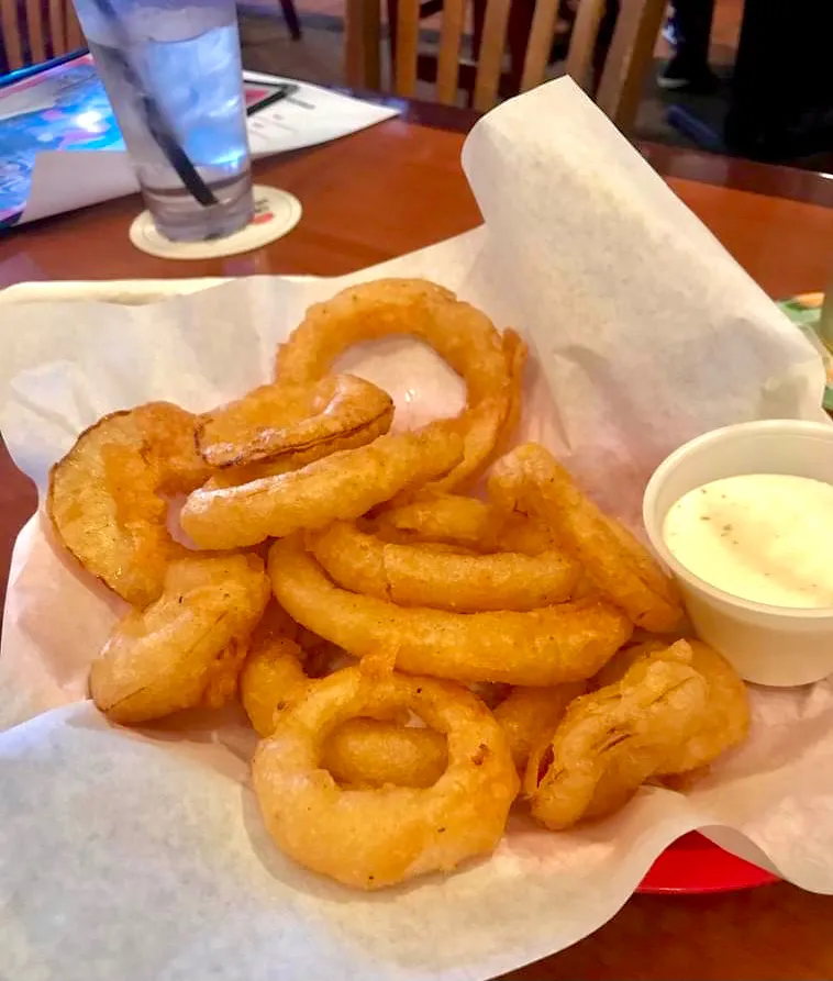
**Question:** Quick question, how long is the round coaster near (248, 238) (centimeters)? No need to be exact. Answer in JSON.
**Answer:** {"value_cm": 9}

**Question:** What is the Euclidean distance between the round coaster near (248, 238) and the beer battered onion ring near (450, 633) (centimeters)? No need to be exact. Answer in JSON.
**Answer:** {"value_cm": 35}

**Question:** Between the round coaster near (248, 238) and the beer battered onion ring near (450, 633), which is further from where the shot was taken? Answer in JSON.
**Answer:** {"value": "round coaster"}

